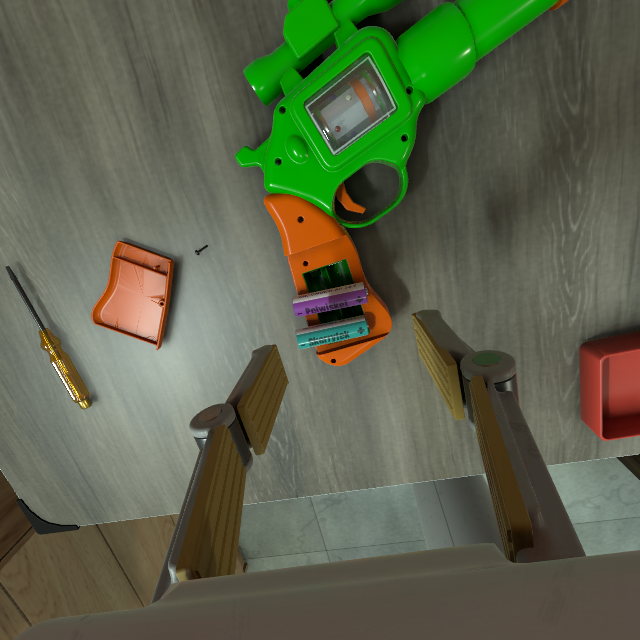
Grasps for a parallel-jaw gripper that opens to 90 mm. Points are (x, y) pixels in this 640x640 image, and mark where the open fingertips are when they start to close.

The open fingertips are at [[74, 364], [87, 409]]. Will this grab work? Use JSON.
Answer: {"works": false, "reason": "finger_hits_object"}

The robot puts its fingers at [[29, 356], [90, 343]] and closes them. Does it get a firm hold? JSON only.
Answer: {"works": true}

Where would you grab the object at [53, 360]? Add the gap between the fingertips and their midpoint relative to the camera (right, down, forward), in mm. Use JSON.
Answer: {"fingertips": [[35, 344], [71, 334]], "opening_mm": 35, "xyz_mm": [-223, 16, 294]}

